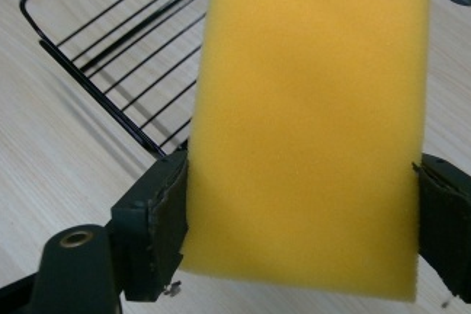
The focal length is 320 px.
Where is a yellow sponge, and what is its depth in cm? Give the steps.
Location: (310, 112)
Edge pixels: (194, 124), (421, 139)
Size in pixels = √((421 - 194)² + (139 - 124)²) = 227 px
Physical size ≈ 6.6 cm
Depth = focal length · physical size / size in pixels = 320 · 6.6 / 227 = 9.3 cm
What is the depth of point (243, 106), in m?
0.092
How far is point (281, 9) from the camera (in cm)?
9.3
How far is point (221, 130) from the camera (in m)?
0.092
